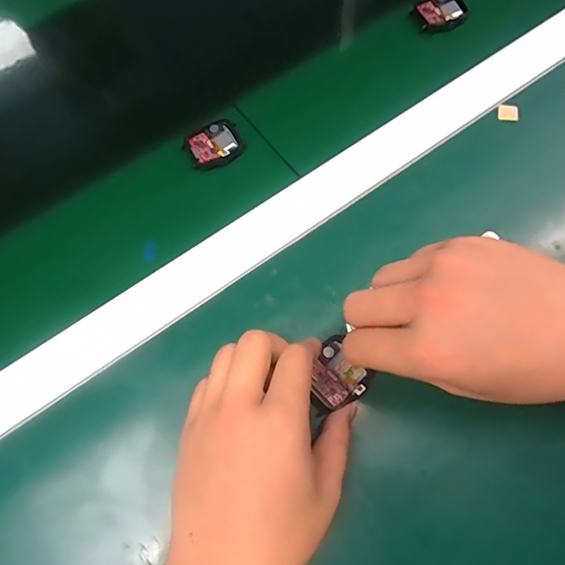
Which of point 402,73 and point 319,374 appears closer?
point 319,374

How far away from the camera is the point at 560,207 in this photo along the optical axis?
1.076 feet

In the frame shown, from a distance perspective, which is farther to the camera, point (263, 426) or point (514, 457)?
point (514, 457)

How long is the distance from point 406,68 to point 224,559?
3.081ft

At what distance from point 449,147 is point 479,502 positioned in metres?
0.257

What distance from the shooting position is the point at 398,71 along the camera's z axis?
891mm

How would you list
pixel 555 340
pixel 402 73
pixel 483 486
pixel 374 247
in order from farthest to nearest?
pixel 402 73 → pixel 374 247 → pixel 483 486 → pixel 555 340

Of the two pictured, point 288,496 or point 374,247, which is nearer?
point 288,496

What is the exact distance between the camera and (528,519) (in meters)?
0.259

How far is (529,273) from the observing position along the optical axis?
0.661 ft

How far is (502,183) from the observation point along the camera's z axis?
1.102 ft

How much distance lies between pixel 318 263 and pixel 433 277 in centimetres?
11.5

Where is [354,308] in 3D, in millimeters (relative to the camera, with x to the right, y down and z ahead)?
(39, 14, 234)

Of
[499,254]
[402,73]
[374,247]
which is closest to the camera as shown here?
[499,254]

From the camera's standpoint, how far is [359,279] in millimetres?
310

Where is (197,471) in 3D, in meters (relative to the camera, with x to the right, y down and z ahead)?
(-0.042, 0.094, 0.214)

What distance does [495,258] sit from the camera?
0.688ft

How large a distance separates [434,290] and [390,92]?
83.9cm

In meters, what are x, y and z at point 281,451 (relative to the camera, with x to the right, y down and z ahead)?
(-0.001, 0.080, 0.204)

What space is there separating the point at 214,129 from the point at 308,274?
5.99 inches

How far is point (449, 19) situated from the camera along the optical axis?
1.287ft

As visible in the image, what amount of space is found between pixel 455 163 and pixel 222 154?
0.185m

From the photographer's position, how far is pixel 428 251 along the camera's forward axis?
23.0 centimetres
